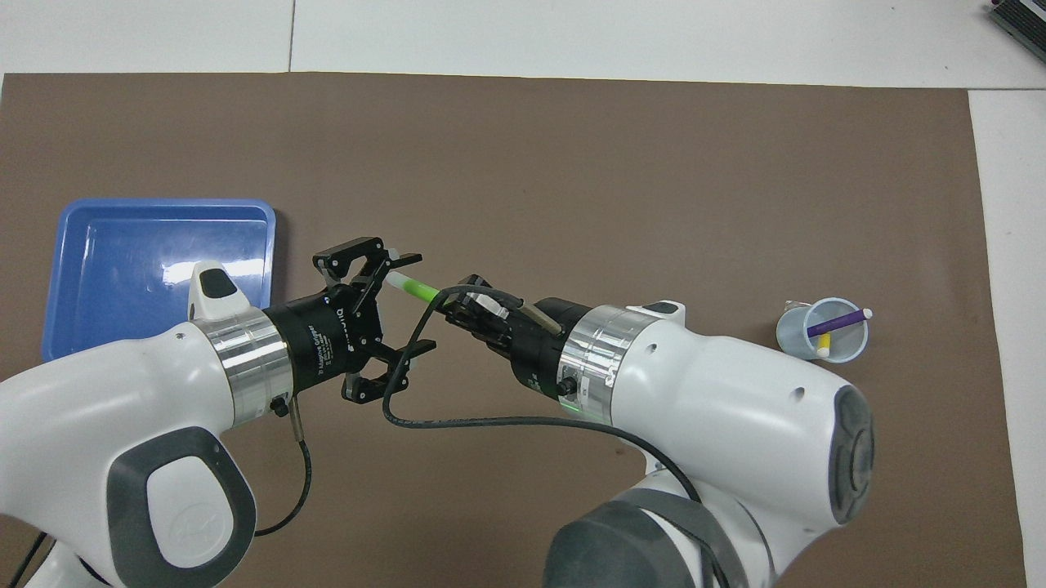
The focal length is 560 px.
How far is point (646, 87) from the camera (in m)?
0.932
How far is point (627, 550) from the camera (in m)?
0.287
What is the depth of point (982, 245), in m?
0.897
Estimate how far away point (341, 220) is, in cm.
89.6
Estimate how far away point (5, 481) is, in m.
0.319
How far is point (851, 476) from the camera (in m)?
0.282
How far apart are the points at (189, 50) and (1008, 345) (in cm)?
141.2
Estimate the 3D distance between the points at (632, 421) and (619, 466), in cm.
53.6
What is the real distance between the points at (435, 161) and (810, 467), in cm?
76.4
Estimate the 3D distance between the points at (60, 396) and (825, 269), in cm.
94.9
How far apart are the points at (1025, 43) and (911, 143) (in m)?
0.268
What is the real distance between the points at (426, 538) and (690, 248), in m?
0.602
